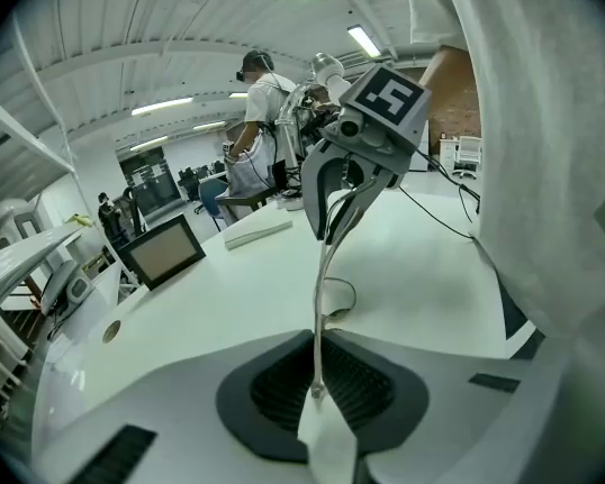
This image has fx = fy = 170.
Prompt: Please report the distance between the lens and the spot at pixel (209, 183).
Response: Looks like 1.958 m.

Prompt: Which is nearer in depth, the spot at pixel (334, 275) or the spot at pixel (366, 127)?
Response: The spot at pixel (366, 127), I think.

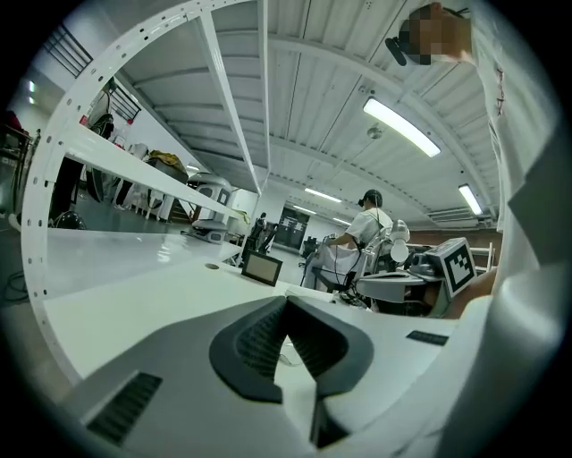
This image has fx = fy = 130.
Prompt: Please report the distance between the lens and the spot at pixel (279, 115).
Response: Looks like 1.973 m.

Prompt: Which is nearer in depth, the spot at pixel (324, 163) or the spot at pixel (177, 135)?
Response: The spot at pixel (177, 135), I think.

